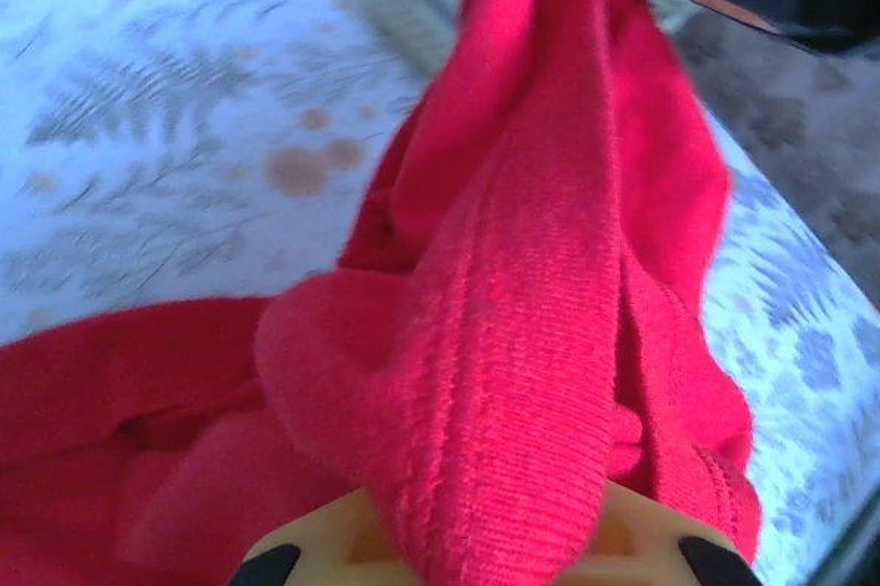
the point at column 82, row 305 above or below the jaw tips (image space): above
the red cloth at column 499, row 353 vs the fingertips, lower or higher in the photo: higher
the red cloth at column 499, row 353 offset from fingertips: right by 0.0 inches, up by 1.4 inches and back by 0.7 inches
